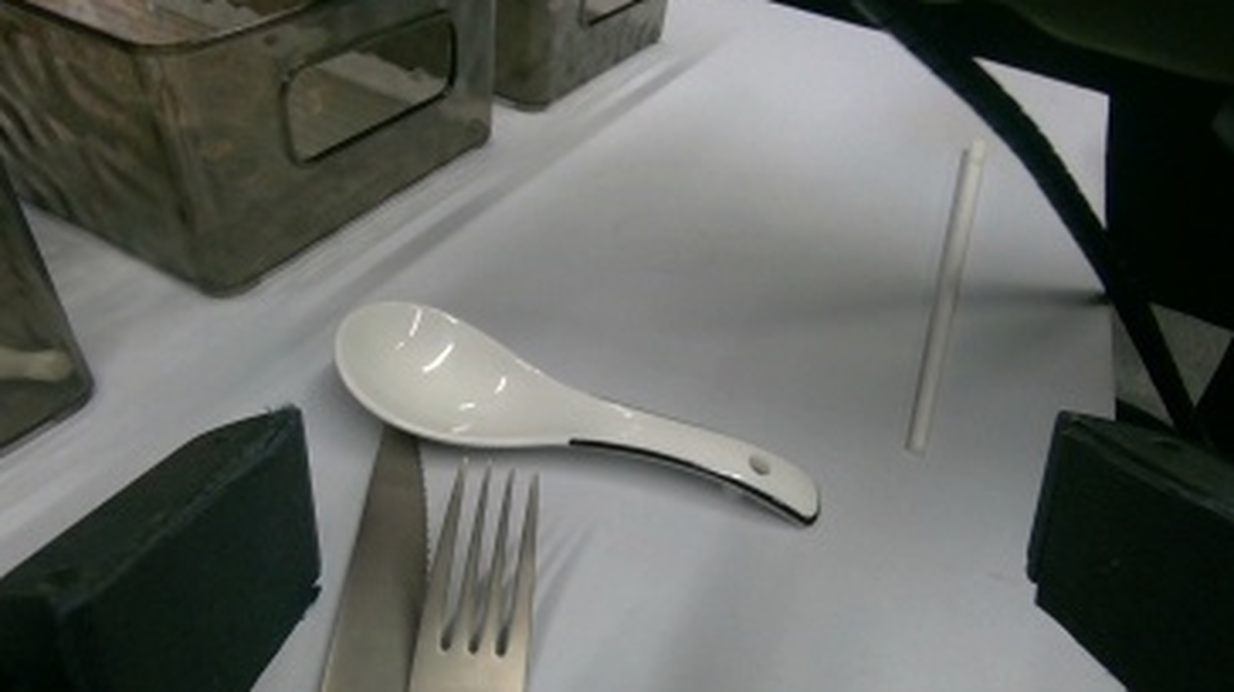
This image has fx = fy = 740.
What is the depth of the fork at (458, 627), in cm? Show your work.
Actual size ~ 2.4 cm
Opposite edges: (421, 623), (529, 637)
Apparent size = sqrt((529 - 421)**2 + (637 - 623)**2) = 109 px
Distance = focal length * actual size / apparent size = 740 * 2.4 / 109 = 16.3 cm
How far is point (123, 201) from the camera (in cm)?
21.9
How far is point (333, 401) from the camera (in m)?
0.206
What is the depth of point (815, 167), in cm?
35.2
